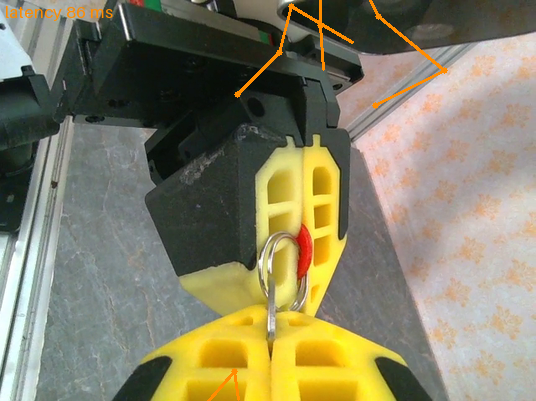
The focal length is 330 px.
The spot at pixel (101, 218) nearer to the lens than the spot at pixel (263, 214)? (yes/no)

No.

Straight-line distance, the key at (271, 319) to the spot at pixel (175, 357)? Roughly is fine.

2 centimetres.

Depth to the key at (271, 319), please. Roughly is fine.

8 centimetres.

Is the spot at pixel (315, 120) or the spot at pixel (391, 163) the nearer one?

The spot at pixel (315, 120).

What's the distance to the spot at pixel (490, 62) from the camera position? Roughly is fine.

70 centimetres.

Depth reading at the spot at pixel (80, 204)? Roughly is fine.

44 centimetres.

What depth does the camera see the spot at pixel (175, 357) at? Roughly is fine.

6 centimetres.

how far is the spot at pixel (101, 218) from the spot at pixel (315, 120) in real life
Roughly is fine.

42 centimetres.

